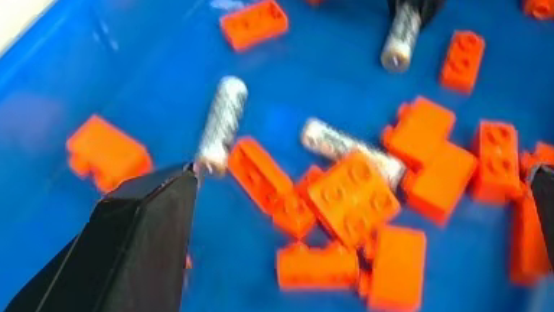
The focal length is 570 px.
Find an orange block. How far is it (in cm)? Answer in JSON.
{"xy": [104, 152], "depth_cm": 24.0}
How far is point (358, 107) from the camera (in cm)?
27.2
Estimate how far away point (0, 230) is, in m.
0.23
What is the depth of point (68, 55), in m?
0.23
